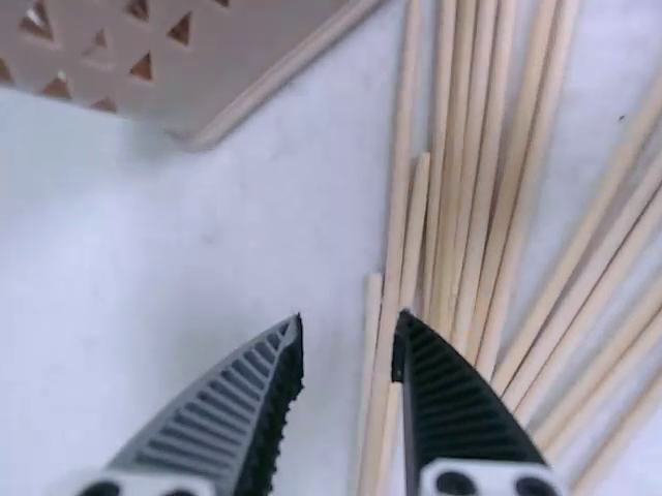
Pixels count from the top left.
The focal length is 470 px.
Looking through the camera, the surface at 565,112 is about 15.0 centimeters away.
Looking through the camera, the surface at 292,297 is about 18.2 centimeters away.
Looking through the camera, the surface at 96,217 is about 20.4 centimeters away.
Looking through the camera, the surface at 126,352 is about 20.6 centimeters away.
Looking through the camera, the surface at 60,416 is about 21.9 centimeters away.
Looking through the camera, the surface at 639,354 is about 14.6 centimeters away.
